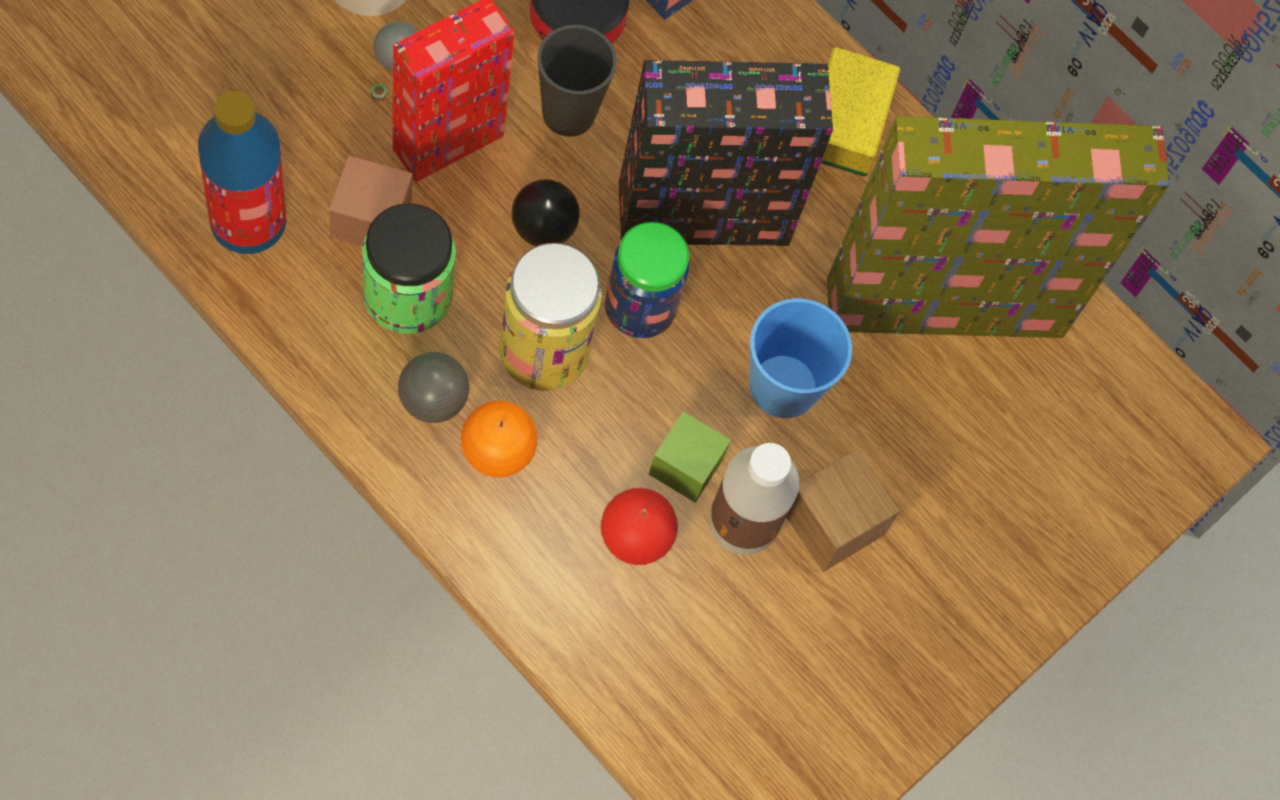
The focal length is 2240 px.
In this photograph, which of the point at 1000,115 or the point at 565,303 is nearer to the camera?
the point at 565,303

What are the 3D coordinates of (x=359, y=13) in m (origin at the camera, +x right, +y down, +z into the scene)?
(-0.242, -0.333, 1.933)

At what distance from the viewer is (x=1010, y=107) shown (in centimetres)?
229.4

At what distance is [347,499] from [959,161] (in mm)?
1043

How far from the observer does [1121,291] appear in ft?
7.71

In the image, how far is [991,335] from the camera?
1.88m

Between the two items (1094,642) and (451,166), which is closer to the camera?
(451,166)

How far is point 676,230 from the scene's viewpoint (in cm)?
185.8

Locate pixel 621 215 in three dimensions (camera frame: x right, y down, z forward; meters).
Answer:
(-0.015, -0.154, 1.874)

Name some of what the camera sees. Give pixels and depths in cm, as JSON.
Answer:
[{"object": "cube", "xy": [841, 510], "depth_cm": 174.4}, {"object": "box", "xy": [725, 149], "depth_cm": 173.1}]

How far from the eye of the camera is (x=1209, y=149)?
208.1 cm

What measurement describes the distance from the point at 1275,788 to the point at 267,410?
1.18m

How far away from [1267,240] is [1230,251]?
60 millimetres

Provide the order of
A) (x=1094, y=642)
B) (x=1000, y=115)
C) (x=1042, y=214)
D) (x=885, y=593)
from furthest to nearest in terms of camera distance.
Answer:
1. (x=1094, y=642)
2. (x=1000, y=115)
3. (x=885, y=593)
4. (x=1042, y=214)

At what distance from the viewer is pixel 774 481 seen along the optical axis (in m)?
1.67

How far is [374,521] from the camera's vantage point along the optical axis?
2454 mm

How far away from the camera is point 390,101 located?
1.91 meters

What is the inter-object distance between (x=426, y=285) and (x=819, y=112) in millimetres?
332
